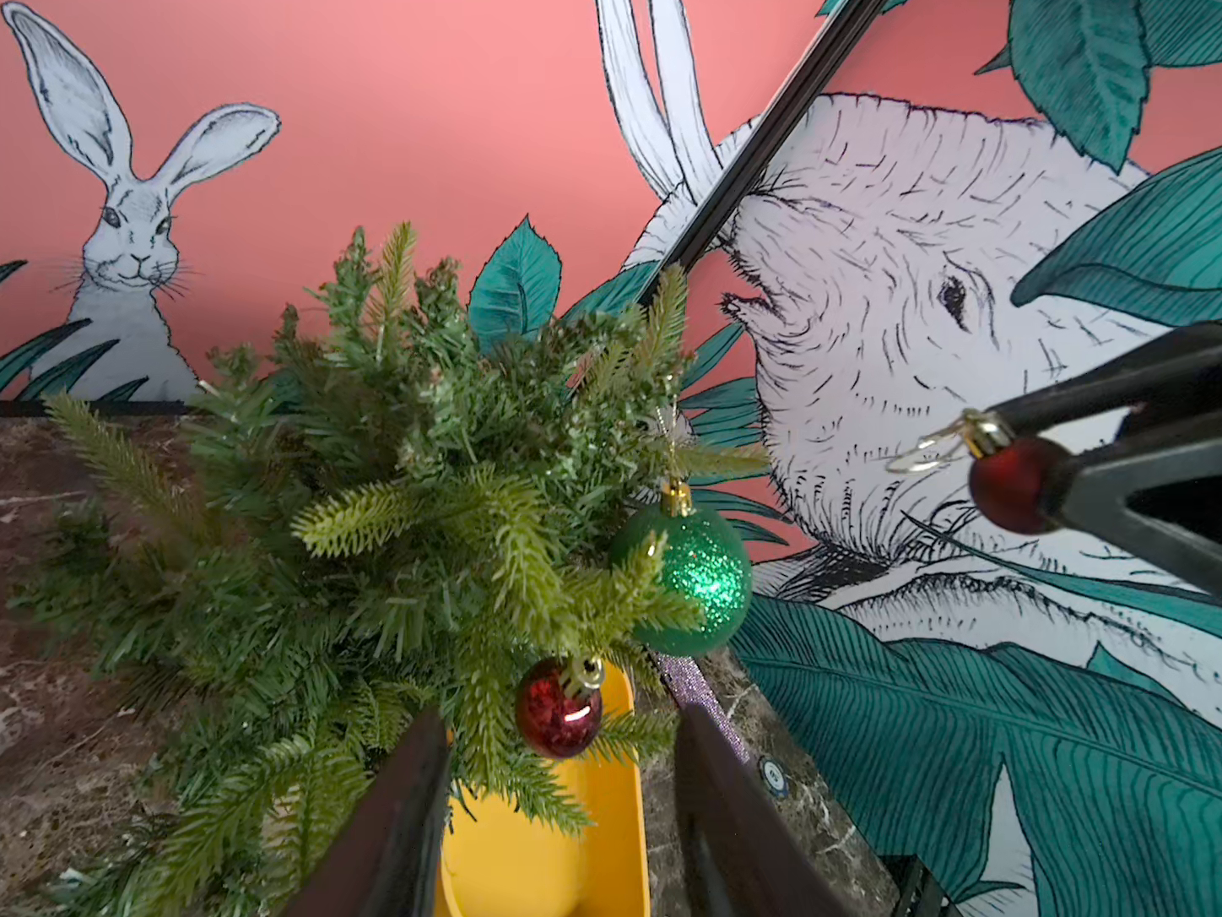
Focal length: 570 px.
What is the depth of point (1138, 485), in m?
0.14
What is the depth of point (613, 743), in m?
0.25
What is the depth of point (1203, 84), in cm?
51.3
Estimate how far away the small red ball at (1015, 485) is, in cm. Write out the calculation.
Actual span ≈ 2.6 cm
Opposite edges: (1007, 529), (1025, 436)
Span in pixels = √((1025 - 1007)² + (529 - 436)²) = 95 px
Distance from the camera = focal length × actual span / span in pixels = 570 × 2.6 / 95 = 15.6 cm
